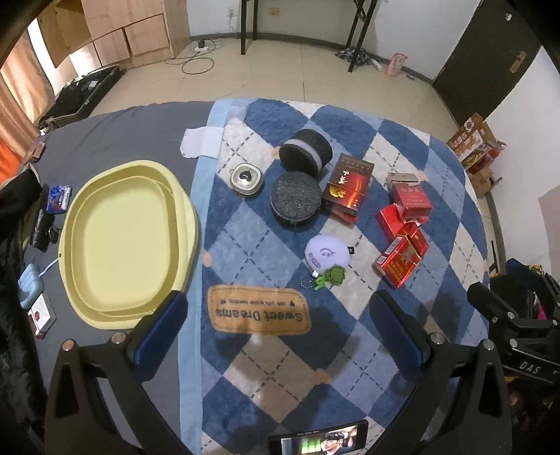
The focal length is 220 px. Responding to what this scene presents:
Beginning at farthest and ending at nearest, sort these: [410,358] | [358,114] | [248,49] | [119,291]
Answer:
[248,49] > [358,114] > [119,291] > [410,358]

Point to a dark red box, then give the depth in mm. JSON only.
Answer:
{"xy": [348, 187], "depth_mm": 287}

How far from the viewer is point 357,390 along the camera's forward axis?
0.812 feet

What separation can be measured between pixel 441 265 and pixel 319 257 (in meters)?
0.250

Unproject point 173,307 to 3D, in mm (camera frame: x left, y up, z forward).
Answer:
(55, -39, 96)

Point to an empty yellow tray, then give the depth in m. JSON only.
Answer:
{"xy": [130, 241], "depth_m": 0.278}

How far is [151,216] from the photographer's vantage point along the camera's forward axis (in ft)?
0.948

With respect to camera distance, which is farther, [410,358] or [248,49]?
[248,49]

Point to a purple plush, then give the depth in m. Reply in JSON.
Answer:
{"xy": [327, 254], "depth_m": 0.286}

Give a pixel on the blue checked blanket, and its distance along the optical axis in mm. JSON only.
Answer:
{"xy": [350, 349], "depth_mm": 267}

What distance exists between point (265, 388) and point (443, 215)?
0.439 meters

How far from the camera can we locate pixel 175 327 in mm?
97

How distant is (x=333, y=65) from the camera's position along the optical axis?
47.35 inches

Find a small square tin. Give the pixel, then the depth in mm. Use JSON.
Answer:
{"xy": [246, 179], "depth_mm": 292}

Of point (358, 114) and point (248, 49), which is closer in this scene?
point (358, 114)

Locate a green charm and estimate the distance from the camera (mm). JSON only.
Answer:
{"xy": [333, 276], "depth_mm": 280}

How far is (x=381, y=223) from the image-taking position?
320mm

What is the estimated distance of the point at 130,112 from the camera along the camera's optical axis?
1.144 ft

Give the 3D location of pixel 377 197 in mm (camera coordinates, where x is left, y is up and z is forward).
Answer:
(-160, 55, 332)

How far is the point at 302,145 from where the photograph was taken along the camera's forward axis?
0.900 feet

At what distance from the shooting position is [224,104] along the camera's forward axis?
352 millimetres

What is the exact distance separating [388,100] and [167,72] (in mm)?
1555

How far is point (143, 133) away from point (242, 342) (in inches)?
16.28
